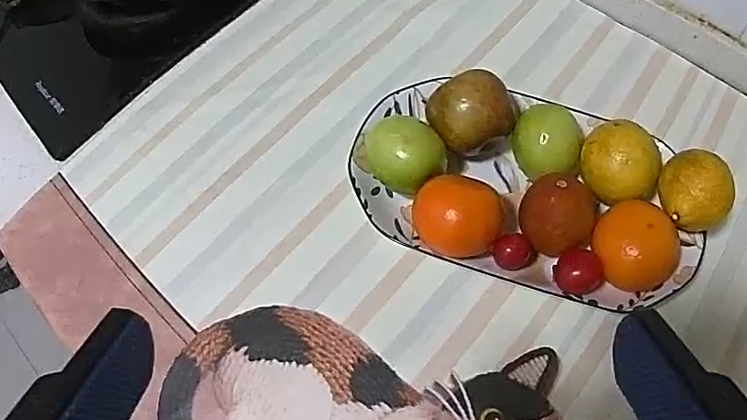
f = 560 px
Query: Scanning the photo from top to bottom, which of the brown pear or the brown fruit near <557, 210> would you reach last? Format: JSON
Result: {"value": "the brown fruit"}
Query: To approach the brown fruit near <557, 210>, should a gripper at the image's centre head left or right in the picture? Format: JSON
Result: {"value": "right"}
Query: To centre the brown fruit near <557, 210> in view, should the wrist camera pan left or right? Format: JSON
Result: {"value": "right"}
